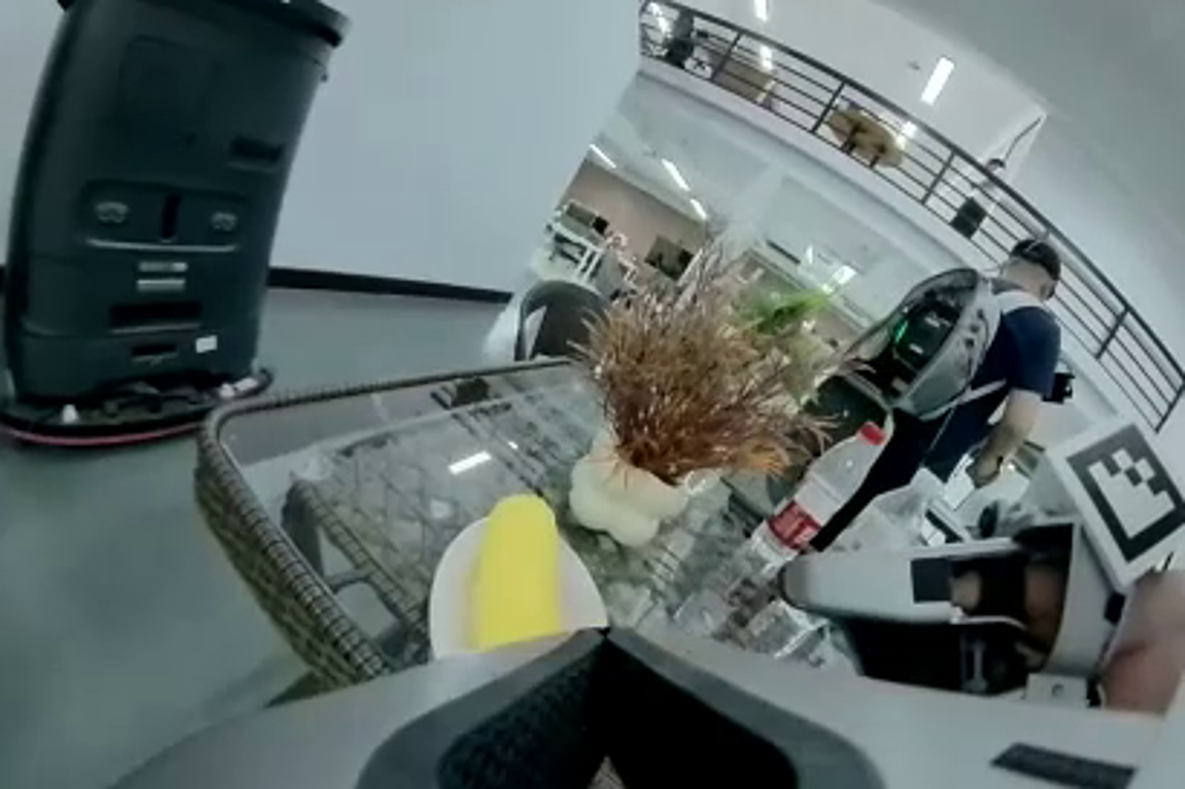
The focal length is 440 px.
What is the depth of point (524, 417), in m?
0.54
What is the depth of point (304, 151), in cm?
133.5
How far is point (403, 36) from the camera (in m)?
1.31
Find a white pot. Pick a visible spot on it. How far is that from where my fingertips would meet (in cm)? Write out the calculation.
Where the fingertips would meet: pixel (625, 622), depth ≈ 11.0 cm
White pot: pixel (619, 501), depth ≈ 38.7 cm
Forward = object depth - fingertip depth = 38.7 - 11.0 = 27.7 cm
Right of the fingertips ≈ 1.4 cm
Down from the fingertips ≈ 1.8 cm
Straight-line distance = √(forward² + right² + down²) = √(27.7² + 1.4² + 1.8²) = 27.8 cm
